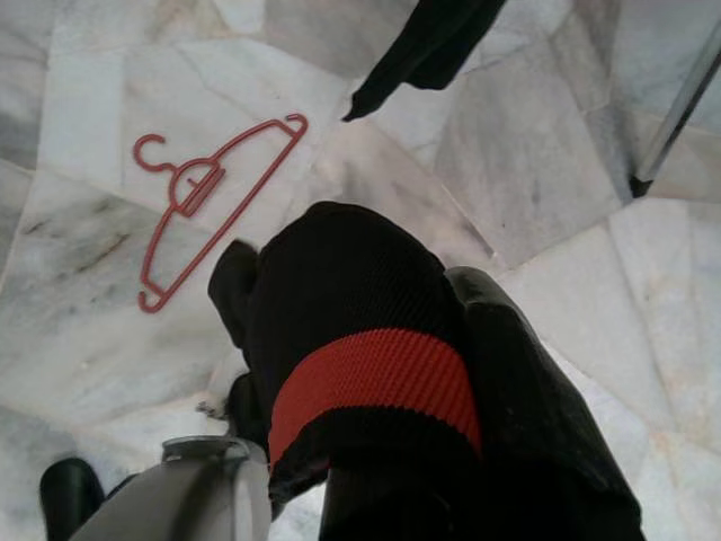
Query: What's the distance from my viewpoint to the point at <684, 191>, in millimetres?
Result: 803 mm
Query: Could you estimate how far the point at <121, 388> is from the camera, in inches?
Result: 24.6 in
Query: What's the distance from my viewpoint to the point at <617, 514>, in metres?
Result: 0.068 m
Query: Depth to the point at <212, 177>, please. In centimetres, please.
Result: 68.4 cm
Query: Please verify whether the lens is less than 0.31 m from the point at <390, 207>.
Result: No
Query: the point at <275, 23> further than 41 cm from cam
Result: Yes
